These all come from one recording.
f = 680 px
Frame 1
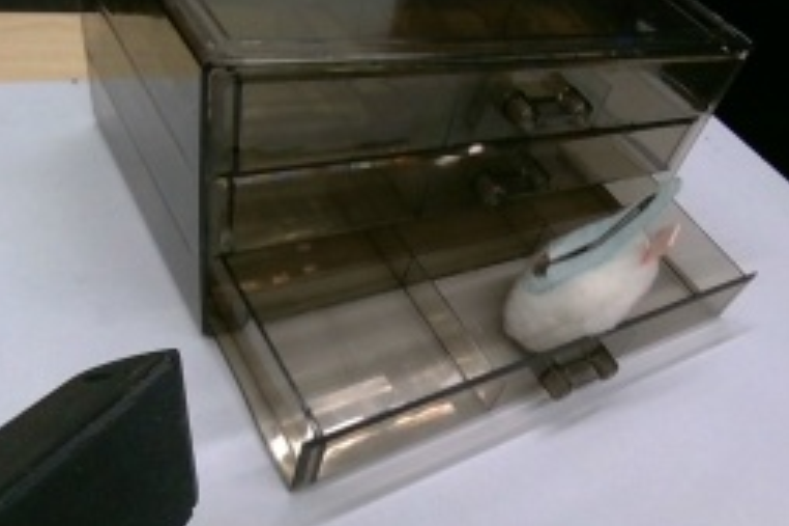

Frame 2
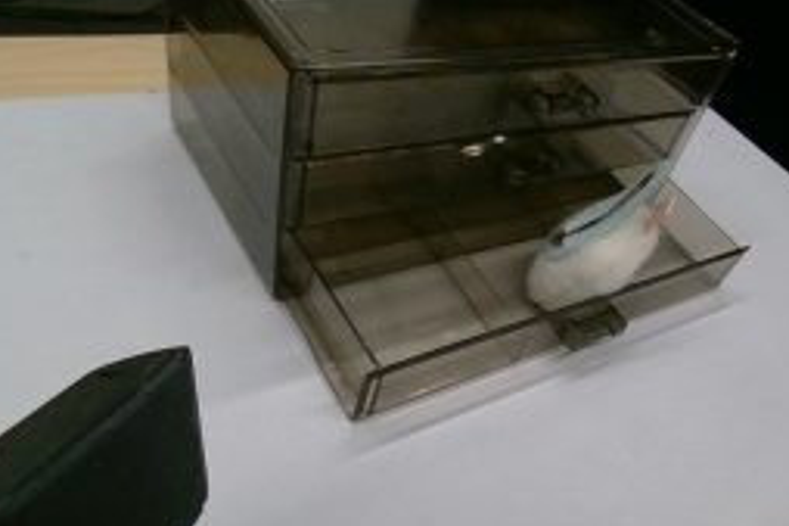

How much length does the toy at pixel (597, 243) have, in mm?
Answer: ~74 mm.
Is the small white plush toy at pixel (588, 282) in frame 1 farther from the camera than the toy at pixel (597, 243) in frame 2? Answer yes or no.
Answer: No.
